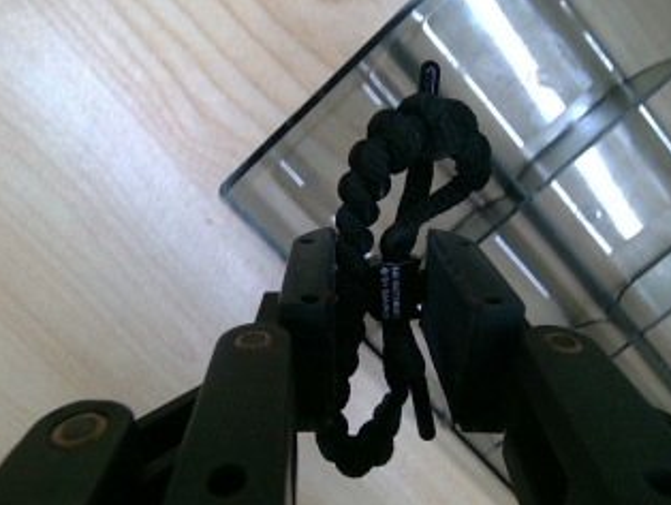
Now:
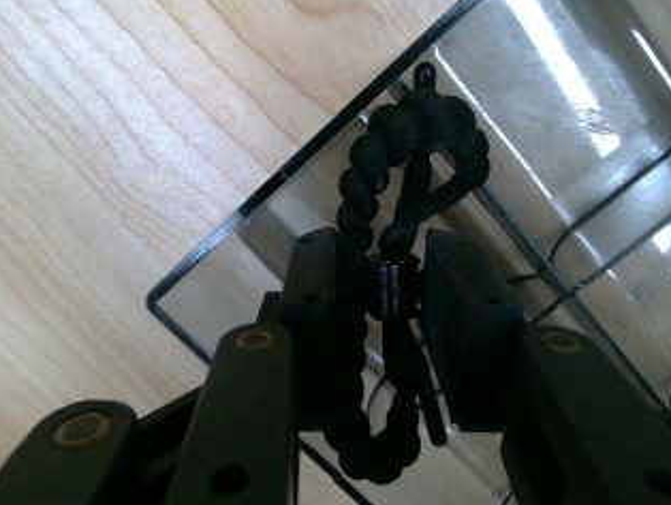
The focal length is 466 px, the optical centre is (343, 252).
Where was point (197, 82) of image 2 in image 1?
[240, 52]
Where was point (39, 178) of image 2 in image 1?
[111, 131]
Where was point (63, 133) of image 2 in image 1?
[132, 94]
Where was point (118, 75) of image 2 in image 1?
[178, 48]
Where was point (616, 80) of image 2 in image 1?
[557, 48]
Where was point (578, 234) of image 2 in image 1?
[535, 168]
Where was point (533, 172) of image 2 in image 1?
[498, 119]
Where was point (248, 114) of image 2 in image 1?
[279, 77]
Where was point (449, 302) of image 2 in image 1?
on the gripper
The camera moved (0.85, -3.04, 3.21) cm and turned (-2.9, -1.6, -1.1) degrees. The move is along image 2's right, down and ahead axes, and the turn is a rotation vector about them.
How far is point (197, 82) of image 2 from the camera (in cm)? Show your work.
Match in image 1: (240, 52)
Lens distortion: small
With the camera's turn undone = (240, 52) rotated by (2.9, 1.6, 1.1) degrees = (255, 23)
Parallax in y = 23 - 82 = -59 px
Pixels from centre = 23 - 252 = -229 px
Depth = (focal length * move down - pixels from centre * move ahead) / parallax = (466 * (-3.04) - (-229) * 3.21) / (-59) = (-1416.64 - (-735.09)) / (-59) = -681.55 / (-59) = 11.6 cm
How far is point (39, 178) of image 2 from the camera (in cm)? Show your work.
Match in image 1: (111, 131)
Lens distortion: small
With the camera's turn undone = (111, 131) rotated by (2.9, 1.6, 1.1) degrees = (126, 103)
Parallax in x = 126 - 39 = 87 px
Pixels from centre = 126 - 343 = -217 px
Depth = (focal length * move right - pixels from centre * move ahead) / parallax = (466 * 0.85 - (-217) * 3.21) / 87 = (396.1 - (-696.57)) / 87 = 1092.67 / 87 = 12.6 cm
